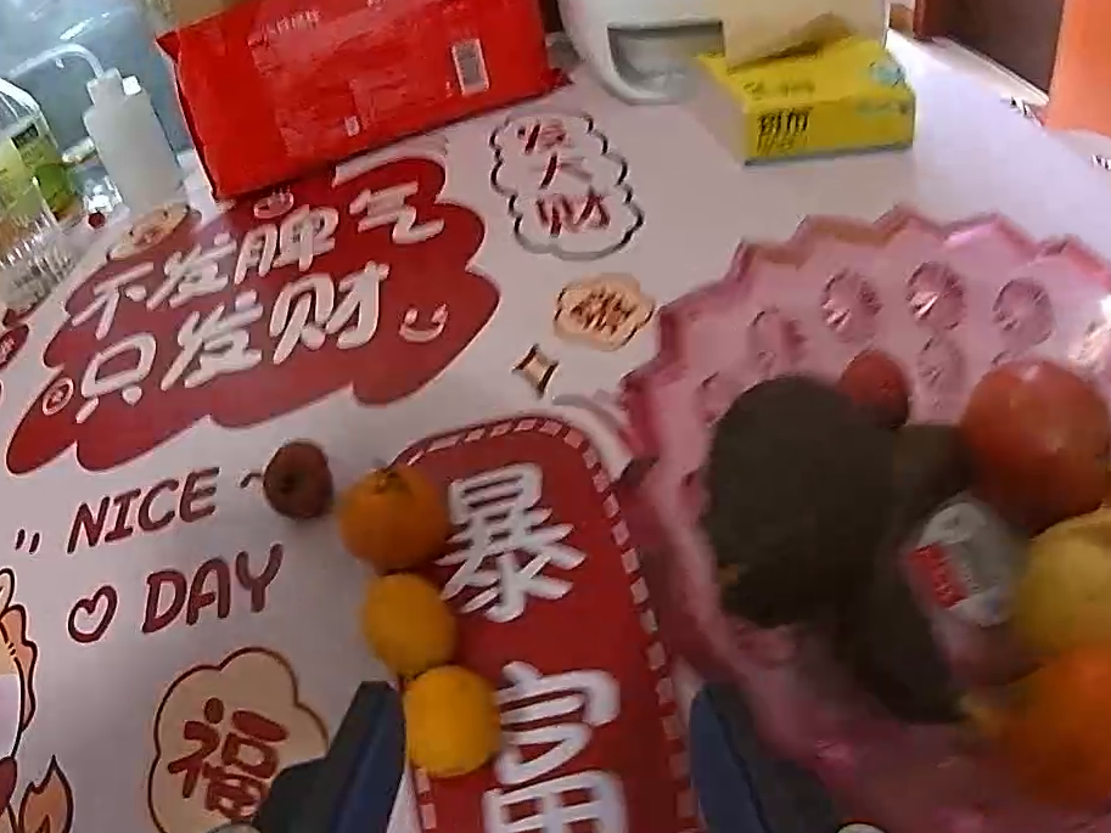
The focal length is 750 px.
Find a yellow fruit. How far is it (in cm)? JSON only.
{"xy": [404, 615], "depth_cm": 24.5}
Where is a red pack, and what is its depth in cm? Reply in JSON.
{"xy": [309, 72], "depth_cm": 45.2}
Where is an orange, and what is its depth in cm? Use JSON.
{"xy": [1079, 720], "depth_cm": 15.1}
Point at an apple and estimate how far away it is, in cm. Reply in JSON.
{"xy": [1039, 434], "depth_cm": 21.5}
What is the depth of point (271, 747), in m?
0.249
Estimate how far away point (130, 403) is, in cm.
38.3
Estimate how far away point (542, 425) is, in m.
0.322
